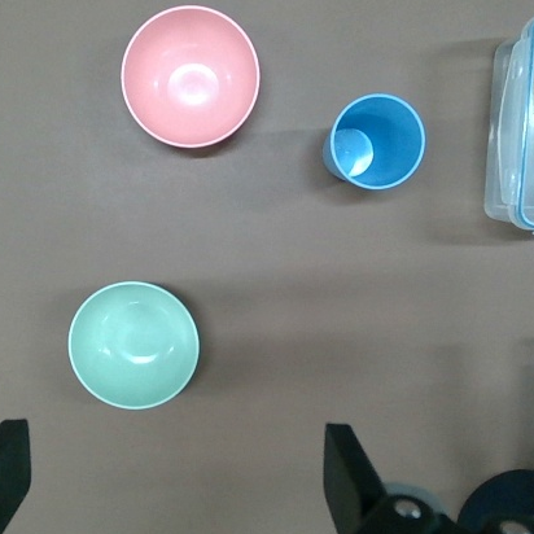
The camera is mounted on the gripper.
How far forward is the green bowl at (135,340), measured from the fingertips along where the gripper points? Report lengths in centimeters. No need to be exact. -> Counting only the direction the gripper points, the green bowl at (135,340) is ahead of the jaw tips by 39 centimeters.
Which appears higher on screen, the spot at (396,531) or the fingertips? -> In the image, the fingertips appear higher than the spot at (396,531).
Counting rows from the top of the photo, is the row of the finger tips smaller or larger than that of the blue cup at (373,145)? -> The row number is larger for the finger tips.
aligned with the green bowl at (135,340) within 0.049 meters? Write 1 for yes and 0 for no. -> 0
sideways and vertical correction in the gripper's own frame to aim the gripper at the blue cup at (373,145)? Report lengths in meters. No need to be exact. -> To center the blue cup at (373,145) on the tool axis, the gripper moves 0.18 meters right and 0.13 meters up.
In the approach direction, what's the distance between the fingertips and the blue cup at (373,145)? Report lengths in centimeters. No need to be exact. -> The forward distance from the fingertips along the gripper's axis to the blue cup at (373,145) is 38 centimeters.
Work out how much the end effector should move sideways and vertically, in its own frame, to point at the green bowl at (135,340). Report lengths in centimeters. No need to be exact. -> To center the green bowl at (135,340) on the tool axis, the gripper moves 7 centimeters left and 9 centimeters down.
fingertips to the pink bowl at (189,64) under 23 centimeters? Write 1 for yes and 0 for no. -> 0
